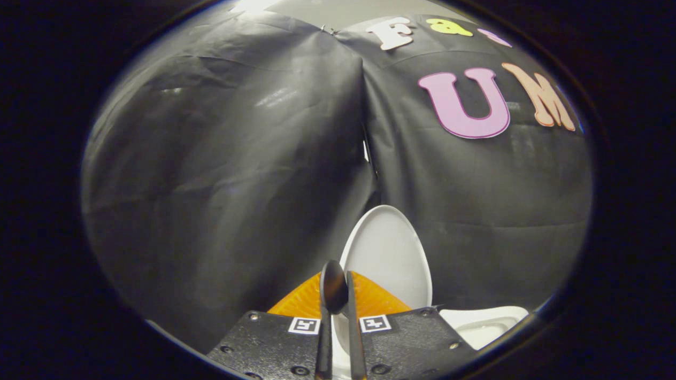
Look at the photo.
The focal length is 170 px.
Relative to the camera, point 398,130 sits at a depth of 534 millimeters.
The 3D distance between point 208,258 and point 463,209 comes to 649 millimeters.
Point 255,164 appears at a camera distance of 293 millimeters.
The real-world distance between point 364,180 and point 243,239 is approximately 349 millimeters.
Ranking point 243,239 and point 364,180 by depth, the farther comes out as point 364,180.
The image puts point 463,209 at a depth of 419 millimeters.
